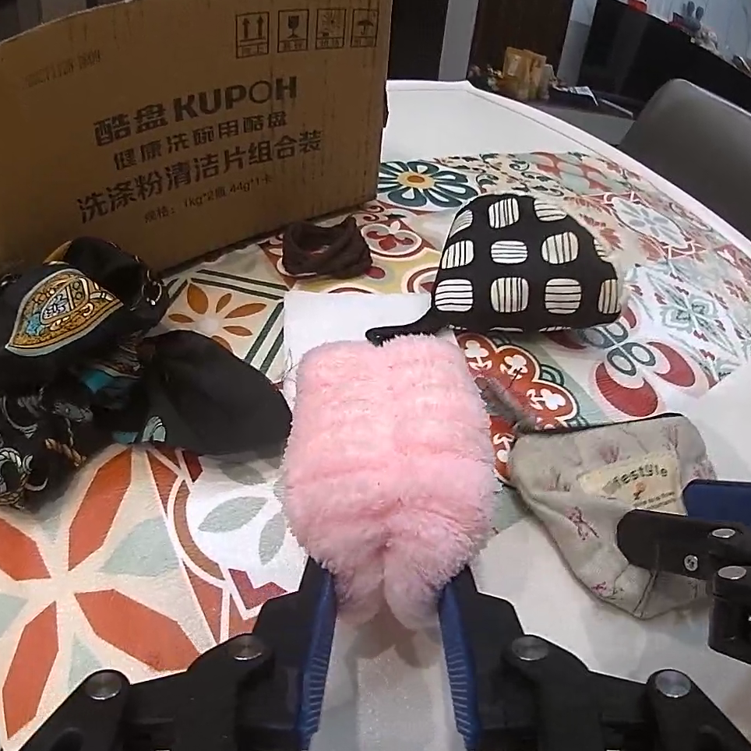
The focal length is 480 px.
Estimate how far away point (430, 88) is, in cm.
54.3
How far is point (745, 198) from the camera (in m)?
0.415
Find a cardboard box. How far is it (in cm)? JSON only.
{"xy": [181, 124], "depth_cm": 17.2}
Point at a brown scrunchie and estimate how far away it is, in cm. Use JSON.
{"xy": [337, 251], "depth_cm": 22.6}
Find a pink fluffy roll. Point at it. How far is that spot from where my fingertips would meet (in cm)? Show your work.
Where the fingertips would meet: at (385, 562), depth ≈ 13.1 cm
Pink fluffy roll: at (389, 483), depth ≈ 10.9 cm
Forward = object depth - fingertip depth = 10.9 - 13.1 = -2.2 cm
Right of the fingertips ≈ 0.1 cm
Down from the fingertips ≈ -2.4 cm
Total distance = √(forward² + right² + down²) = √((-2.2)² + 0.1² + (-2.4)²) = 3.3 cm
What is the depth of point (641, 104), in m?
2.350
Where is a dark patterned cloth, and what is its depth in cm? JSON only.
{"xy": [519, 265], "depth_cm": 19.9}
